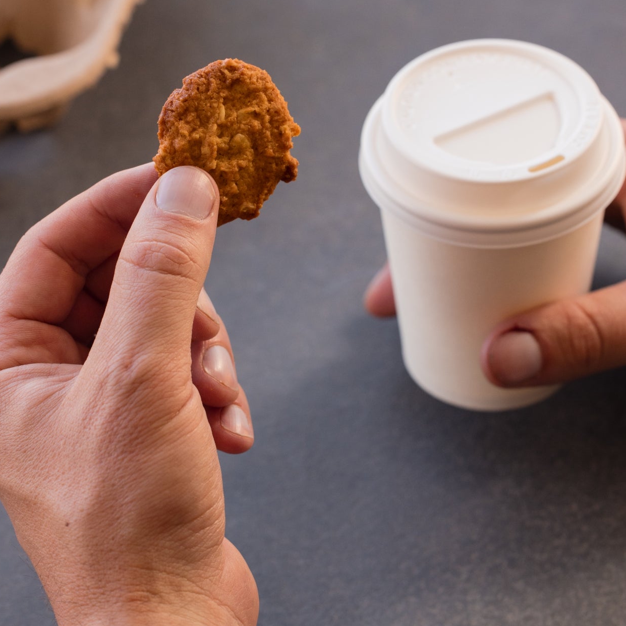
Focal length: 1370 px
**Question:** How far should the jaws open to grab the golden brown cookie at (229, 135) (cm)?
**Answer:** about 4.2 centimeters

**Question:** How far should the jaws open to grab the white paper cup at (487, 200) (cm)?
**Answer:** about 8.0 centimeters

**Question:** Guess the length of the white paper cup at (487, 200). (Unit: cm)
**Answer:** about 12.1 centimeters

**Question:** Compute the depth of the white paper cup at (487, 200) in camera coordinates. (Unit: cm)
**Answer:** about 43.4 centimeters

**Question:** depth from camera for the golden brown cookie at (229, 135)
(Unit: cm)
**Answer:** about 39.7 centimeters

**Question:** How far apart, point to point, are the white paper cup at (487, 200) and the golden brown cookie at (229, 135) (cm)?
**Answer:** about 8.9 centimeters

